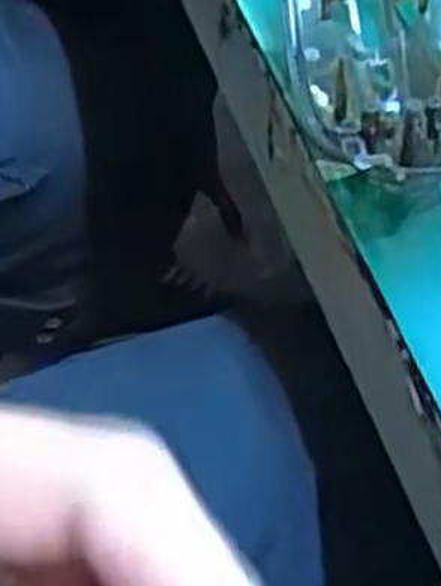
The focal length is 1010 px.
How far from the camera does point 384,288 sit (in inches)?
11.15

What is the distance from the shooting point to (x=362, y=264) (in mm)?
290

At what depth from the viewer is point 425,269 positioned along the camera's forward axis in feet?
0.944

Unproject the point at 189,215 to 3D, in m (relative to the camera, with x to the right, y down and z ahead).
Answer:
(-0.020, -0.051, 0.664)

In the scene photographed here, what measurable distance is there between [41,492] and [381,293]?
0.168 m

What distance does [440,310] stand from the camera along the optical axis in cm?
28.1

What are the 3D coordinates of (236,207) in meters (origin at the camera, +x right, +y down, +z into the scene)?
(0.010, -0.056, 0.666)

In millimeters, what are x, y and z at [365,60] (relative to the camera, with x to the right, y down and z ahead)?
(46, -74, 323)

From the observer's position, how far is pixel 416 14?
0.330m

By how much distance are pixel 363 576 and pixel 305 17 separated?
0.693 feet

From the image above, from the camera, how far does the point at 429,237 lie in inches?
11.51

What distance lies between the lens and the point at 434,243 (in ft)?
0.957

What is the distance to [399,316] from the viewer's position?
0.914ft

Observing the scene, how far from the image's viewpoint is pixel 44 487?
0.132 meters
